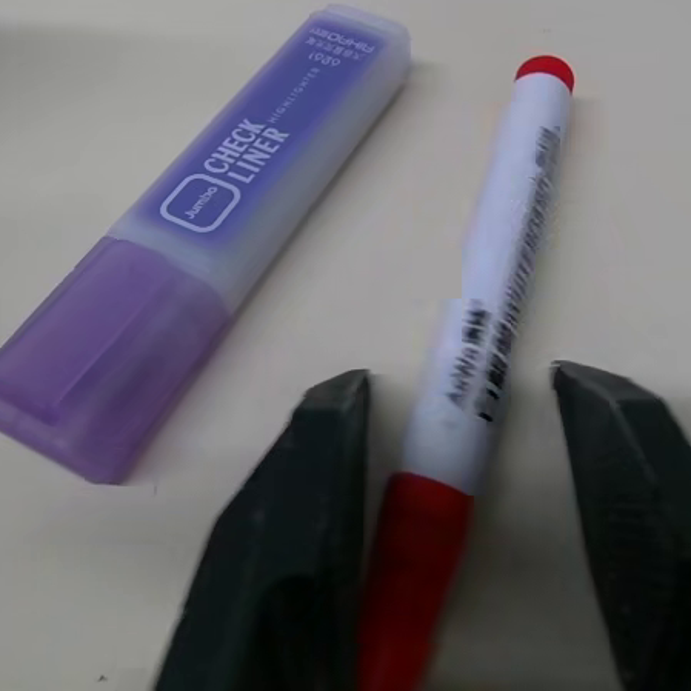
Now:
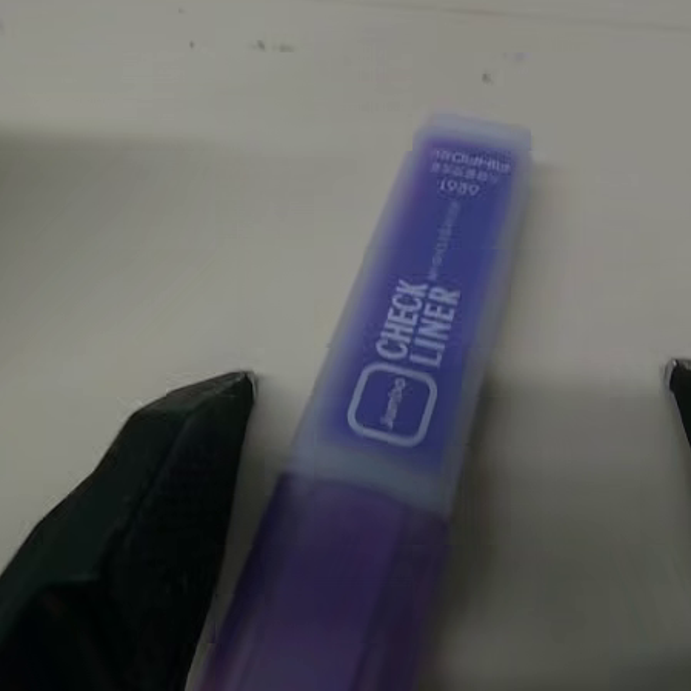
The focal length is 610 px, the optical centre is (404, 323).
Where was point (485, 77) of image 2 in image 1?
out of view
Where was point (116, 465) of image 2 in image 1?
on the gripper
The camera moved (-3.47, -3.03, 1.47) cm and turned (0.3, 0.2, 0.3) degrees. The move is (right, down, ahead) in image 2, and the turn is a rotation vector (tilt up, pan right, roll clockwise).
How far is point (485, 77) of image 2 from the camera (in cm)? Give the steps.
Match in image 1: out of view, so can't triangulate
Depth by eye ≈ 15.5 cm
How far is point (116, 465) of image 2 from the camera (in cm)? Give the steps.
Match in image 1: it moves with the camera, so can't triangulate
Depth by eye ≈ 6.7 cm
